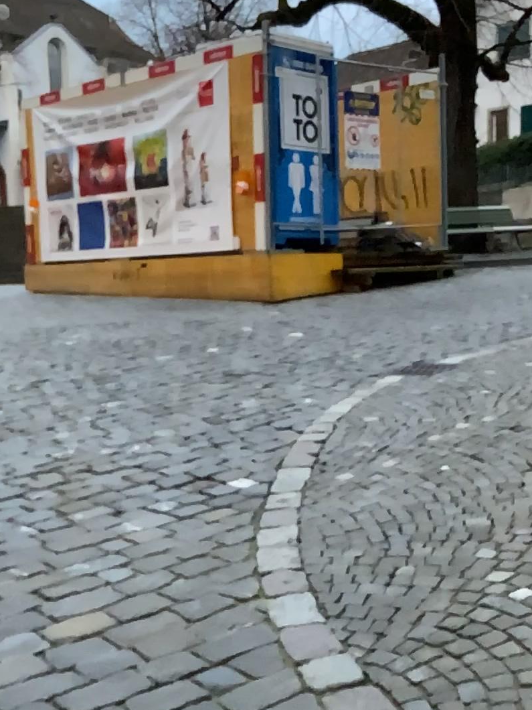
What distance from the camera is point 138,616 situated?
3.21 metres

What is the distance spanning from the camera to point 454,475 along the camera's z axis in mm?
4427

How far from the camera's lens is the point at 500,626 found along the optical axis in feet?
9.64

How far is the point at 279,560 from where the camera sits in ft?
12.0

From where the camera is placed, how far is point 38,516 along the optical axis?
4188 mm

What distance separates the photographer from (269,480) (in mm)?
4595

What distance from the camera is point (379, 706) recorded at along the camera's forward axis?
259cm

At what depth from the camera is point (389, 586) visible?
11.0 feet
